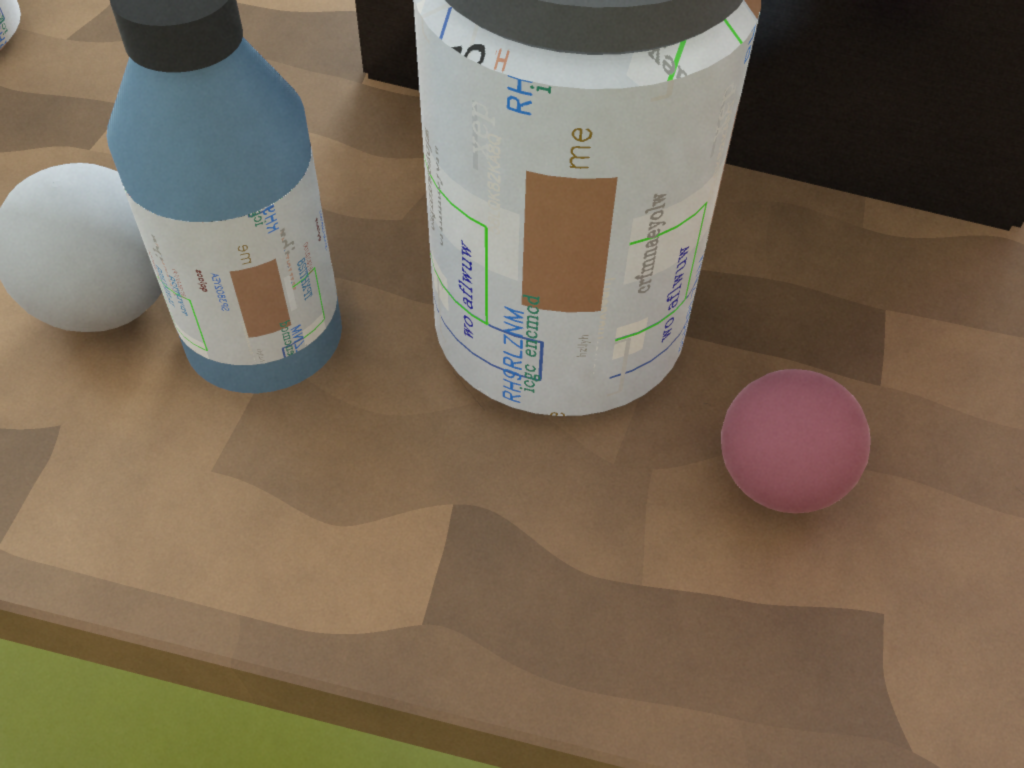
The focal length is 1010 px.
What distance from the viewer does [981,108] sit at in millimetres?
357

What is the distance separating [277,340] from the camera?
318 millimetres

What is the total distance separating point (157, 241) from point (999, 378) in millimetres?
276

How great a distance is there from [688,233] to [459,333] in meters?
0.08

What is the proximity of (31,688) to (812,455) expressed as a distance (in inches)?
38.84

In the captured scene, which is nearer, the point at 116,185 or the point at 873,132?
the point at 116,185

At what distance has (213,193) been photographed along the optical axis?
268mm

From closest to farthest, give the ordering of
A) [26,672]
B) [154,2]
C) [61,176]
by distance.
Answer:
1. [154,2]
2. [61,176]
3. [26,672]

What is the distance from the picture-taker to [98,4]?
476mm

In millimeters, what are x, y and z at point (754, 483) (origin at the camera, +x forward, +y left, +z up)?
(290, -70, -29)

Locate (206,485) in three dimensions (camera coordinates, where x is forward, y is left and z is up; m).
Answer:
(0.313, 0.095, -0.031)

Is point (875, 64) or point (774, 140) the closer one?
point (875, 64)

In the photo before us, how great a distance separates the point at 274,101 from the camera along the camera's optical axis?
10.69 inches

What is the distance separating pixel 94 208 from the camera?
31.4cm

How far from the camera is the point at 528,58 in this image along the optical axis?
228 millimetres

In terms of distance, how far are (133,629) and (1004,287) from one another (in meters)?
0.32

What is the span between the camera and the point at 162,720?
1.01 meters

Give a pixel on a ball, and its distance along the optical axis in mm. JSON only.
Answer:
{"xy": [795, 441], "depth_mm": 280}
